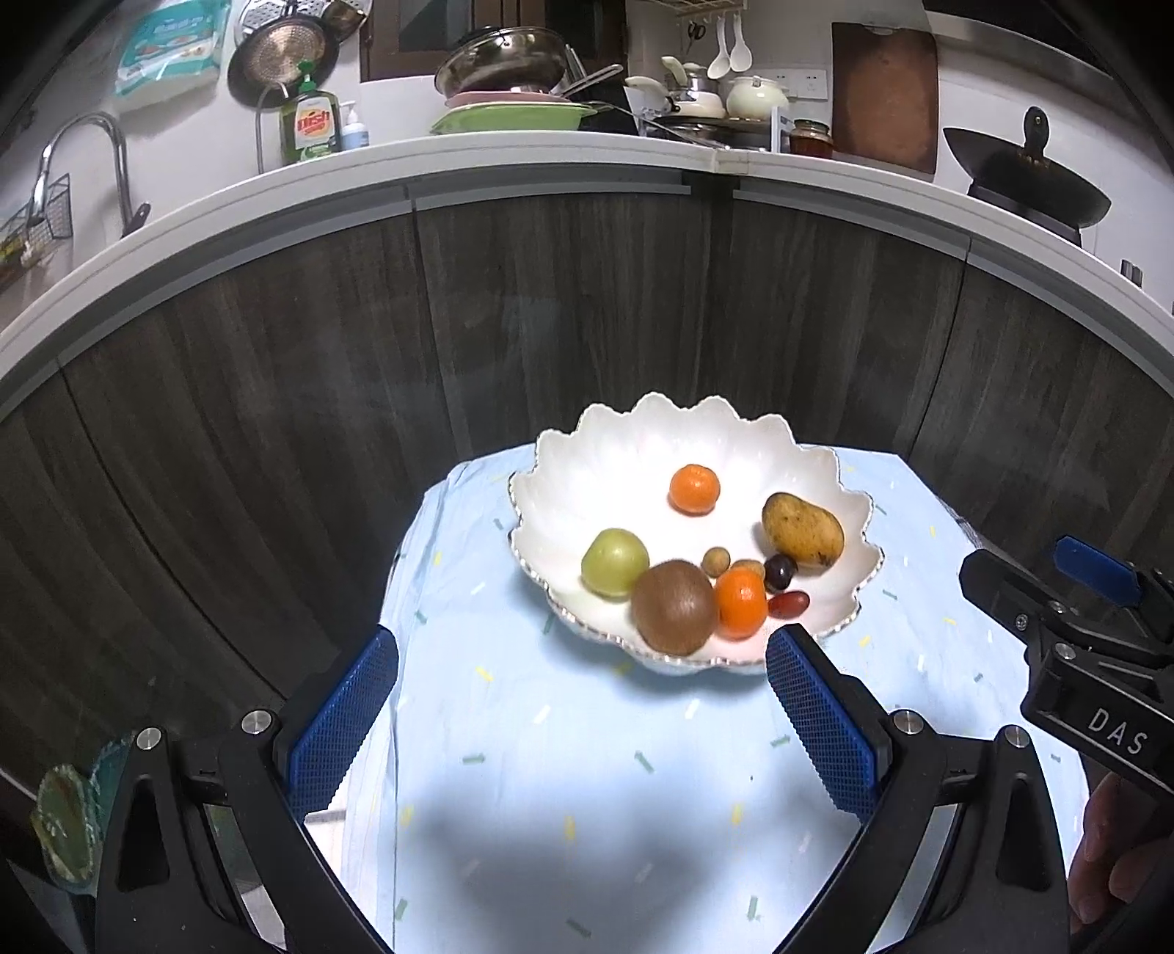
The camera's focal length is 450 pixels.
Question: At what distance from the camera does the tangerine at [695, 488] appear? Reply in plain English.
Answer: 373 millimetres, roughly.

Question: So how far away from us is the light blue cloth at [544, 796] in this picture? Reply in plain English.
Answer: It's roughly 219 millimetres from the lens.

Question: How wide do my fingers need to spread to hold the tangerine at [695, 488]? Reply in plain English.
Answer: It's about 43 millimetres across.

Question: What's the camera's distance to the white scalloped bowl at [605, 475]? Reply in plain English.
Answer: The white scalloped bowl at [605, 475] sits about 403 millimetres away.

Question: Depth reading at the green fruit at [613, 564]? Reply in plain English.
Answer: 301 millimetres from the camera.

